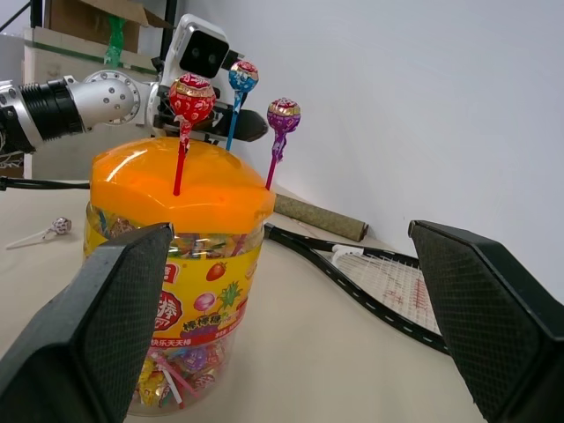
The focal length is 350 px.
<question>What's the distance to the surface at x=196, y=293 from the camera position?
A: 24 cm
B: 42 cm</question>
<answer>A</answer>
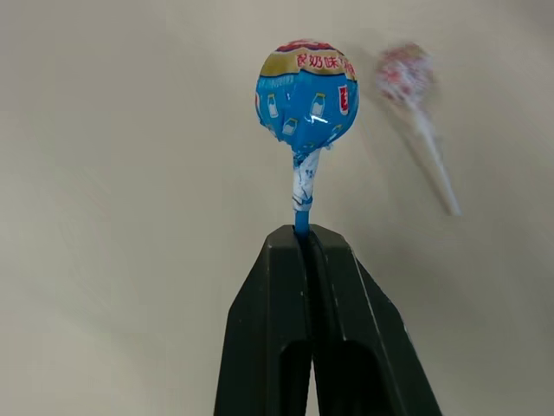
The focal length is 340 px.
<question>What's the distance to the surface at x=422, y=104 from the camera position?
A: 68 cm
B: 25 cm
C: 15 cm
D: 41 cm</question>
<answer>C</answer>
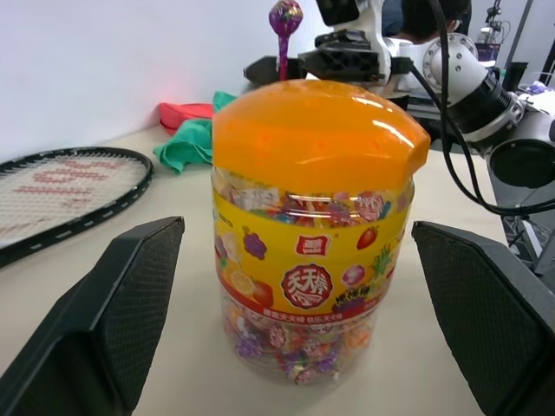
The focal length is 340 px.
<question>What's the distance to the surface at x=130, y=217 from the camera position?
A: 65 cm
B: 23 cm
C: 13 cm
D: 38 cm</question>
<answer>D</answer>
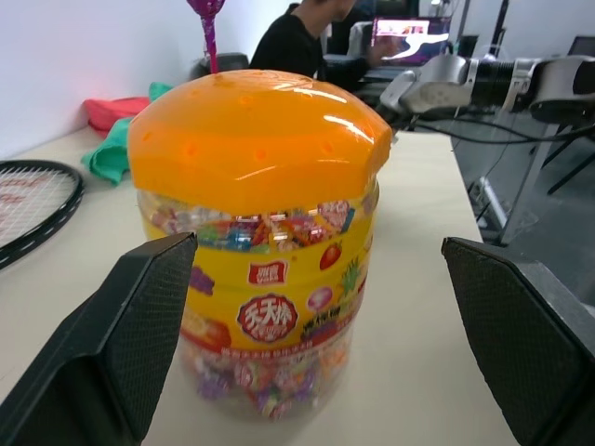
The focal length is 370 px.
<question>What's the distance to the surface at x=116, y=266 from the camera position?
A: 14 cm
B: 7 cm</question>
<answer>B</answer>
